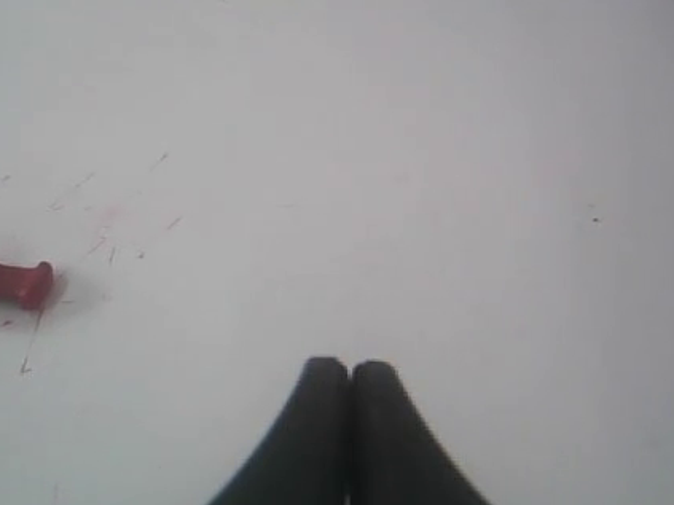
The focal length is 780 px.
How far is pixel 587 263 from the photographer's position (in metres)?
0.384

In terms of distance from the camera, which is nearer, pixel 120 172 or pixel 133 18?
pixel 120 172

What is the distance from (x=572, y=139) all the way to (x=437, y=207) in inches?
4.41

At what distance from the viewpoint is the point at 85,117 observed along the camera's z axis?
0.497 m

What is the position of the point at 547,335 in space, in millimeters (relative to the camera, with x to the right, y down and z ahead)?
(93, 36, 348)

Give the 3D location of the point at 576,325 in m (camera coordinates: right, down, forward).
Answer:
(0.107, 0.033, 0.352)

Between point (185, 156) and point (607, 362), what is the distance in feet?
0.854

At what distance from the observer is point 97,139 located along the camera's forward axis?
477 mm

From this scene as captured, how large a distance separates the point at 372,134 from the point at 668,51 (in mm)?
245

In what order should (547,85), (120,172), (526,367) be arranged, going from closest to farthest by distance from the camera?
(526,367) → (120,172) → (547,85)

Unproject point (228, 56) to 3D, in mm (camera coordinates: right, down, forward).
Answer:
(-78, -142, 563)

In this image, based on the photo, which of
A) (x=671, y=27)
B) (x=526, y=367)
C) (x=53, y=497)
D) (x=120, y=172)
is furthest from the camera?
(x=671, y=27)

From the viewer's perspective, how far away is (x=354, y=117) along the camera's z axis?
49.4cm

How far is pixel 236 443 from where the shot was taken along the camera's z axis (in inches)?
12.10

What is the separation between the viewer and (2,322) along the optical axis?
359 millimetres

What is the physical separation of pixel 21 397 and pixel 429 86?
12.72 inches

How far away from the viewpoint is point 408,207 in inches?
16.56

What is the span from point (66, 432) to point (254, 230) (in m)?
0.140

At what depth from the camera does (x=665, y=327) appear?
35.1 centimetres

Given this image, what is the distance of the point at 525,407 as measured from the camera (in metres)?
0.318

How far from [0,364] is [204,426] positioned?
0.315ft

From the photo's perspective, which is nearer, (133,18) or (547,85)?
(547,85)

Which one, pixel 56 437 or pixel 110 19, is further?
pixel 110 19
